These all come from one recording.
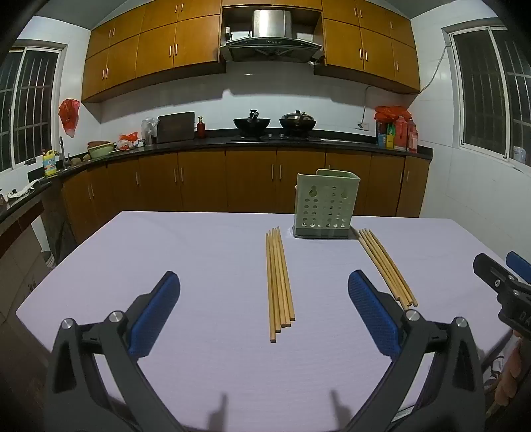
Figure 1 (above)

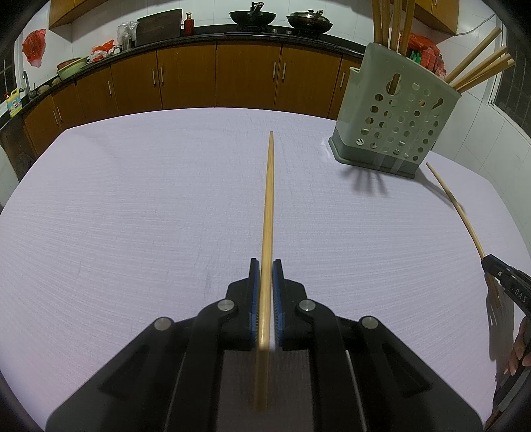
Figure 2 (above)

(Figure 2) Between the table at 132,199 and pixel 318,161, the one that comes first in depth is the table at 132,199.
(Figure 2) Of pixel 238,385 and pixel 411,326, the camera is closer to pixel 238,385.
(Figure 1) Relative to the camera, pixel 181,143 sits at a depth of 6 ft.
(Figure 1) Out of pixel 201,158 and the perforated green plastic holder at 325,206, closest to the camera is the perforated green plastic holder at 325,206.
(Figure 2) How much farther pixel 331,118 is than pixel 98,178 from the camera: 4 ft.
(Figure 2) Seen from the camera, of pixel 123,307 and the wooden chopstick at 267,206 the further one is the wooden chopstick at 267,206.
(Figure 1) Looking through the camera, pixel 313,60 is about 5 ft away.
